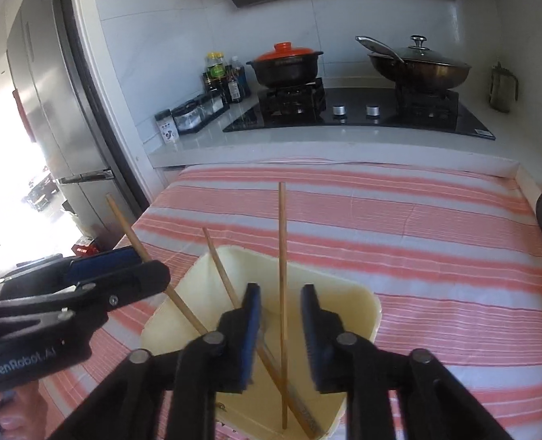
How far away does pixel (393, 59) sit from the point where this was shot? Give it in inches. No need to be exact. Approx. 18 inches
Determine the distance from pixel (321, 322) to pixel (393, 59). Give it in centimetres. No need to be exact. Approx. 65 centimetres
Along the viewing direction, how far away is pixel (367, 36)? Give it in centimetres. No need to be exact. Approx. 71 centimetres
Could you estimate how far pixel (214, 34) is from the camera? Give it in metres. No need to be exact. Approx. 0.88 metres
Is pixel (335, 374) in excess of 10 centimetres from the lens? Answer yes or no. No
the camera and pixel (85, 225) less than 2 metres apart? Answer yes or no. Yes
